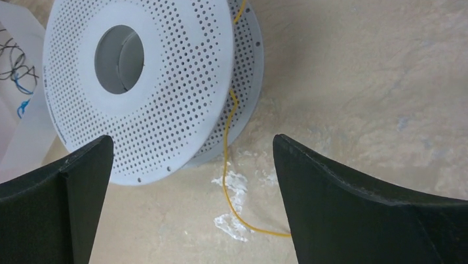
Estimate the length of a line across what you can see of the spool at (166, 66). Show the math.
Physical span ~ 20.4 cm
Edges: (43, 66), (263, 66)
Apparent span = 263 - 43 = 220 px
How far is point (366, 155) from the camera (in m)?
0.20
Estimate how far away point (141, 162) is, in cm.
21.4
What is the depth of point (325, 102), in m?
0.21
